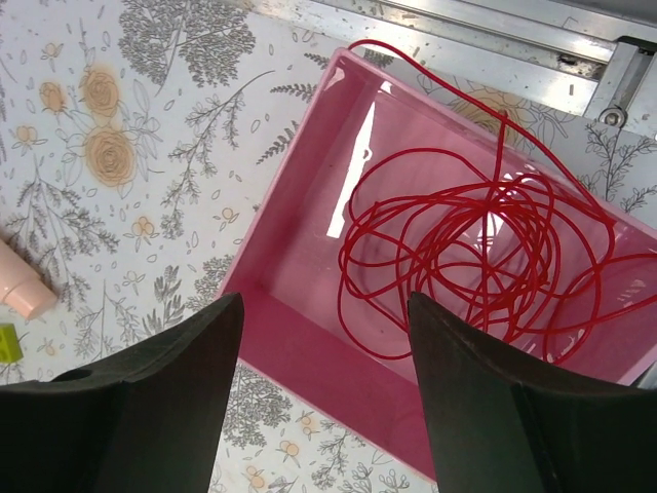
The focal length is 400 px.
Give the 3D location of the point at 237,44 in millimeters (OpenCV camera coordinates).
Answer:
(-53, -120, 233)

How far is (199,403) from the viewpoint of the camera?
0.10m

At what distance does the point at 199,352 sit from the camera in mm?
100

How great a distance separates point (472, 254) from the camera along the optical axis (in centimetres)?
22.8

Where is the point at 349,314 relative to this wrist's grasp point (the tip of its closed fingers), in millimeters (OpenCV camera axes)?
(14, 21, 105)

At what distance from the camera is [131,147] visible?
0.27 meters

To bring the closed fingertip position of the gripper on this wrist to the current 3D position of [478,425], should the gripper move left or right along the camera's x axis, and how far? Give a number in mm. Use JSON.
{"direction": "right", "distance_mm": 32}

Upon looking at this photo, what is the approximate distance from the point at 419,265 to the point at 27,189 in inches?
11.33

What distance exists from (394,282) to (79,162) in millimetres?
231

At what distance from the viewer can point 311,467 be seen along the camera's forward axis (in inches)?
11.83

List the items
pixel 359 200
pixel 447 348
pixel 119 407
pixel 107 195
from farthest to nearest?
1. pixel 107 195
2. pixel 359 200
3. pixel 447 348
4. pixel 119 407

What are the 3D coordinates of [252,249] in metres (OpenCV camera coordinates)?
(-0.038, -0.001, 0.198)

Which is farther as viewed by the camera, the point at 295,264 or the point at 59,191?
the point at 59,191

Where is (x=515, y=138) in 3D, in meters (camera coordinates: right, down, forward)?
(0.099, -0.060, 0.213)

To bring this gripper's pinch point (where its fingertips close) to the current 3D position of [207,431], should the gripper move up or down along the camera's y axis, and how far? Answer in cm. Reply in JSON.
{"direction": "down", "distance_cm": 2.9}

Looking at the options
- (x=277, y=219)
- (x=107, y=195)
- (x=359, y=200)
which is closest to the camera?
(x=277, y=219)

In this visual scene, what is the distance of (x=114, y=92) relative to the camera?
259 millimetres

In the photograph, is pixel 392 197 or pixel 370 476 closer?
pixel 392 197

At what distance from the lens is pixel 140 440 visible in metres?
0.07

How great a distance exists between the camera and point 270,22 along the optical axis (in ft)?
0.74

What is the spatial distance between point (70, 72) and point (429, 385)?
29.2 centimetres

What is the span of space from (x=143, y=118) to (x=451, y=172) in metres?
0.20

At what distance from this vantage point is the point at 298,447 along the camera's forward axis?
0.30 meters

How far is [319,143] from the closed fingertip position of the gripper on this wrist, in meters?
0.09

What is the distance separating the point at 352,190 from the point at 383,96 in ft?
0.18

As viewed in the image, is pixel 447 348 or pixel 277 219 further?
pixel 277 219

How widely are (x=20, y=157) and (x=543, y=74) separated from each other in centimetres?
35.0
